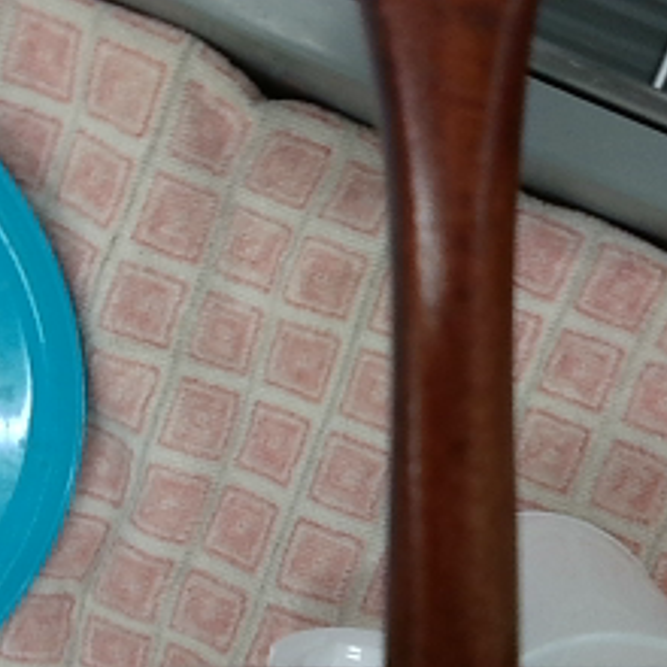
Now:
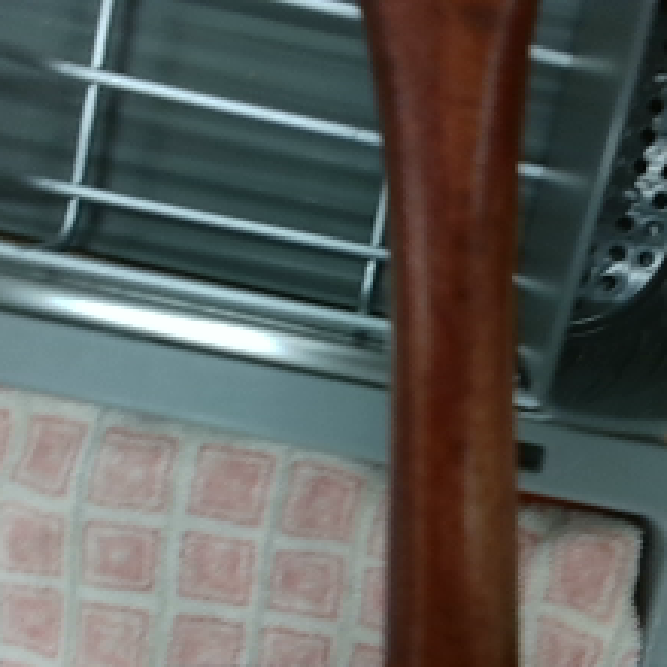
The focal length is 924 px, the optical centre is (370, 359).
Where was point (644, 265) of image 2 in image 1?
out of view
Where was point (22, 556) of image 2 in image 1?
[313, 293]
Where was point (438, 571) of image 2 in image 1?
on the gripper
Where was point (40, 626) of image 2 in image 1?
[309, 369]
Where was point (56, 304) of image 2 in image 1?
hidden
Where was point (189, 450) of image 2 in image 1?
hidden
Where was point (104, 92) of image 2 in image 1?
out of view
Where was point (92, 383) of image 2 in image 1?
hidden
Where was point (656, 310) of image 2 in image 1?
out of view
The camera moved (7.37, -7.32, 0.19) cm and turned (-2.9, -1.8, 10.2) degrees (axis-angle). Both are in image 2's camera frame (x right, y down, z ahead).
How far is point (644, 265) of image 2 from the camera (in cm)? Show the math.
Same point in image 1: out of view, so can't triangulate
Depth ≈ 25.9 cm
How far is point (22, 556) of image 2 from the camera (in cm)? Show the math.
Same point in image 1: (313, 293)
Lens distortion: small
Without the rotation = (313, 293) rotated by (2.9, 1.8, -10.2) degrees = (327, 255)
Shift in x = 327 − 22 = 305 px
Pixels from centre = 327 − 370 = -43 px
Depth = (focal length × move right − pixels from centre × move ahead) / shift = (924 × 7.37 − (-43) × 0.19) / 305 = (6809.88 − (-8.17)) / 305 = 6818.05 / 305 = 22.4 cm
